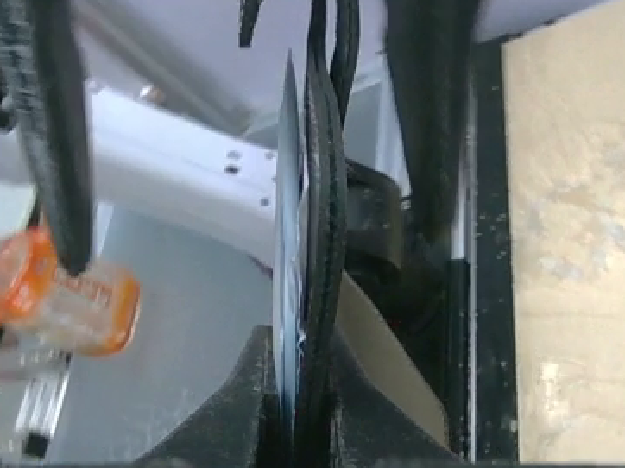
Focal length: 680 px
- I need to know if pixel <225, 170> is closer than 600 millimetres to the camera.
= Yes
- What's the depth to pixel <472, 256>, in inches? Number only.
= 21.3
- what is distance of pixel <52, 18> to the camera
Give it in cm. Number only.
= 13.3
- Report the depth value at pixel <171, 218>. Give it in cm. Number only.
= 41.5
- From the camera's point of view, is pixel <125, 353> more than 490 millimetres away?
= Yes
